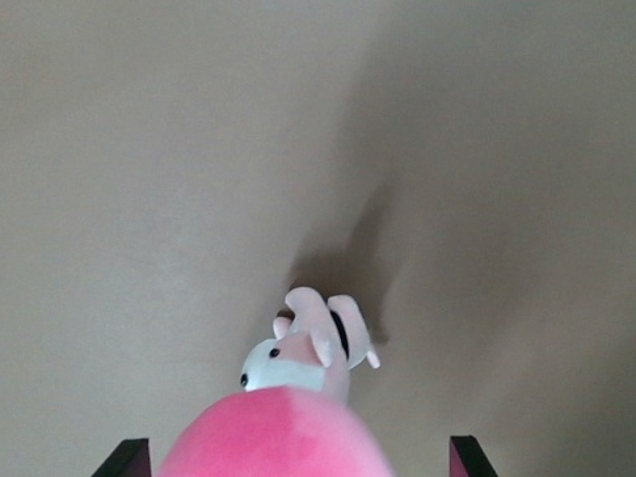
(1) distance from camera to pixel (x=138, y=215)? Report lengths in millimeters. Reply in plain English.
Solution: I'd estimate 601 mm.
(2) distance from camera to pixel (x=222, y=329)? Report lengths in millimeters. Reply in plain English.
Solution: I'd estimate 670 mm.
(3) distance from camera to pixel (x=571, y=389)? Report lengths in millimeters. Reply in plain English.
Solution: I'd estimate 703 mm.
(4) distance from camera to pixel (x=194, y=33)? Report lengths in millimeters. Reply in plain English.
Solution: I'd estimate 515 mm.
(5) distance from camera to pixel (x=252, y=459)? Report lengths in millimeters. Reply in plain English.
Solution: I'd estimate 211 mm.
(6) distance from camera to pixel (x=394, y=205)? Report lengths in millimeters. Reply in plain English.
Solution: I'd estimate 588 mm.
